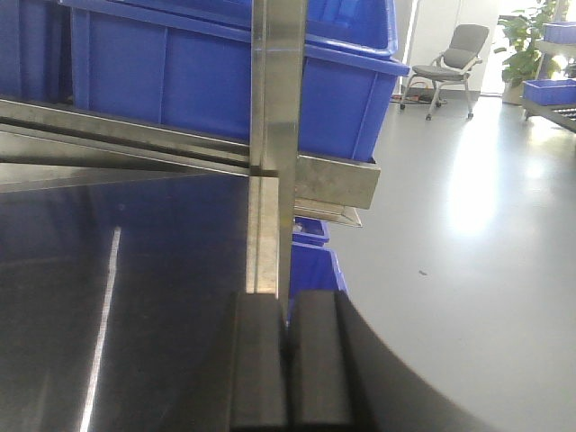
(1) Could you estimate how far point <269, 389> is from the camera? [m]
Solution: Somewhere near 0.080 m.
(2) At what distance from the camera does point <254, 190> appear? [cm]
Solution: 56.1 cm.
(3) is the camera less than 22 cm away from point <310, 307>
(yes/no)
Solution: Yes.
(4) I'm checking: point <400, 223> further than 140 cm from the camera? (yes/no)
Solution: Yes.
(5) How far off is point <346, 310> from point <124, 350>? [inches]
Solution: Roughly 9.9 in.
